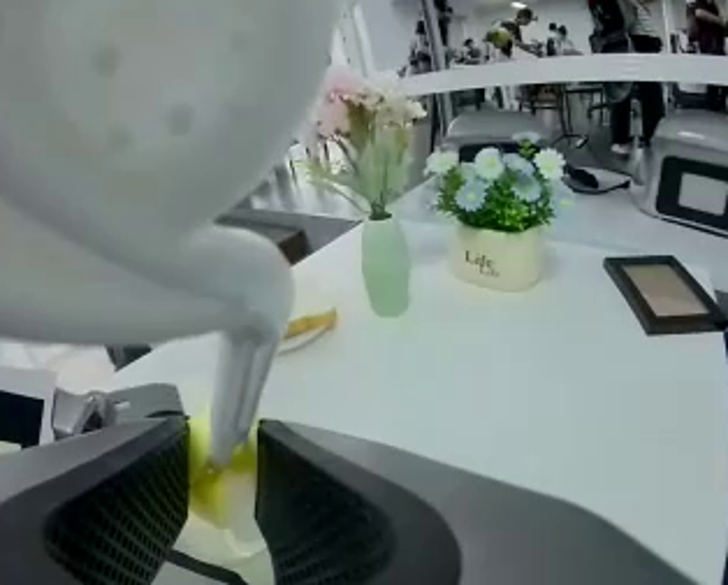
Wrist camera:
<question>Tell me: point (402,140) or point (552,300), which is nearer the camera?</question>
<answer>point (402,140)</answer>
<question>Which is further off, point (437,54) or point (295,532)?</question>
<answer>point (437,54)</answer>
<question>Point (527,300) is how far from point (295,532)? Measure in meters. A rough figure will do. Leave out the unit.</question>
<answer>0.44</answer>
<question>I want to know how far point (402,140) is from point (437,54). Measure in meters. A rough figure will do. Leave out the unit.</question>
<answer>1.21</answer>
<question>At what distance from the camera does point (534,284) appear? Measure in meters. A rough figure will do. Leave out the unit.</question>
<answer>0.49</answer>
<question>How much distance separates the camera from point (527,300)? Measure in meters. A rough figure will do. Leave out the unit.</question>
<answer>0.46</answer>
